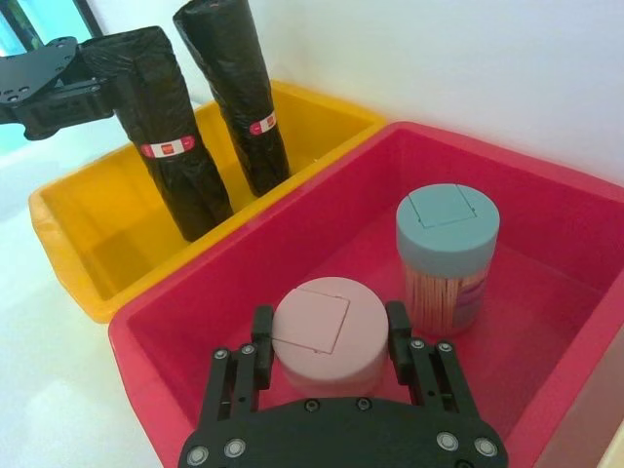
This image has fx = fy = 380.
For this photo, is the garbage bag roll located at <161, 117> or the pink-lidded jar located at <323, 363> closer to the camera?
pink-lidded jar
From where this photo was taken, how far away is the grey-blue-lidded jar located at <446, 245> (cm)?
17
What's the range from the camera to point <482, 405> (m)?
0.19
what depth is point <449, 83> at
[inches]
10
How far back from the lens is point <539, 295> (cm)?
22
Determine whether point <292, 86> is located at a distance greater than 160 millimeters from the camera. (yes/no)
Yes.
